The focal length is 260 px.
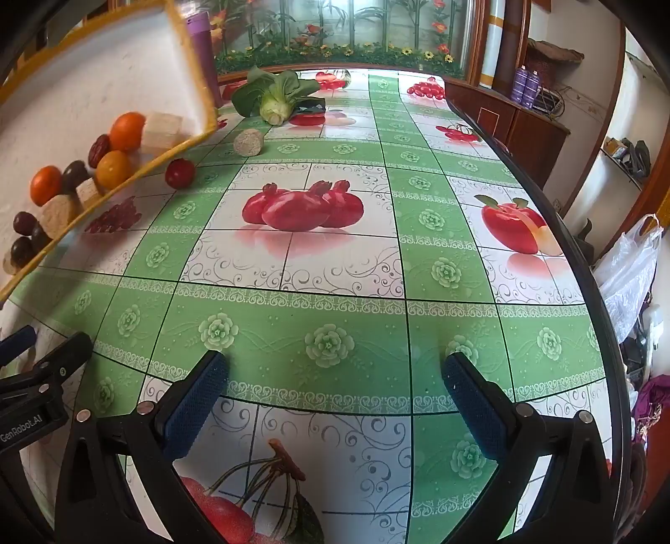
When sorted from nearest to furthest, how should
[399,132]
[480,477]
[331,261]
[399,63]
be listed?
1. [480,477]
2. [331,261]
3. [399,132]
4. [399,63]

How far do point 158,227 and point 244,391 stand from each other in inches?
6.01

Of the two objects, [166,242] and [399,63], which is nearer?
[166,242]

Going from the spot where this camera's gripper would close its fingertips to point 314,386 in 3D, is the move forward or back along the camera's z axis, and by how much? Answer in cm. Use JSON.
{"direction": "back", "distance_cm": 2.3}

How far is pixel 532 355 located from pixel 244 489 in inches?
6.26

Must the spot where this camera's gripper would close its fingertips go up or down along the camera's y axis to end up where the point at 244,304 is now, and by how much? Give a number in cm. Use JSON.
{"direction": "up", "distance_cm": 2.3}

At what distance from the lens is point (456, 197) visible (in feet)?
0.628

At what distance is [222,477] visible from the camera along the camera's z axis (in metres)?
0.077

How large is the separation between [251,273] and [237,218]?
55 mm

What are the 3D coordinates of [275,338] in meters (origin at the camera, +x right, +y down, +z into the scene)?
(-0.028, 0.029, 0.120)

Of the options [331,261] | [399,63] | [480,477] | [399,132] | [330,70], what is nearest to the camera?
[480,477]

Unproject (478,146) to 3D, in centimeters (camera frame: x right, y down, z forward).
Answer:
(18.9, -17.2, 26.2)

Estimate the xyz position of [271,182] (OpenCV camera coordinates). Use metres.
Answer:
(-0.051, -0.081, 0.200)

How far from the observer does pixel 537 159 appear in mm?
934

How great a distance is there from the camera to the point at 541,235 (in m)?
0.166

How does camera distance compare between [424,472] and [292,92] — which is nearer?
[424,472]

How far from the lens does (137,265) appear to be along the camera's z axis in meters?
0.148

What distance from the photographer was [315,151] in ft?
0.769

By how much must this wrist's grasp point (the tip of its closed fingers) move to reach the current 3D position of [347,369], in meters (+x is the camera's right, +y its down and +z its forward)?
(0.006, 0.004, -0.018)

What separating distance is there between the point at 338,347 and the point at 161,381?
93mm

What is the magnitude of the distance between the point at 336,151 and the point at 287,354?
0.202m

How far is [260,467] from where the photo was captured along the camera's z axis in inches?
3.21

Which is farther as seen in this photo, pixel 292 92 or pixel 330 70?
pixel 330 70

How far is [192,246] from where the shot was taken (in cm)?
15.7

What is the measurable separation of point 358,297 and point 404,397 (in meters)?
0.056

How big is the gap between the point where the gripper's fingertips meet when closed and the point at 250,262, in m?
0.071

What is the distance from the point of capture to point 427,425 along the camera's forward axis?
9.3cm
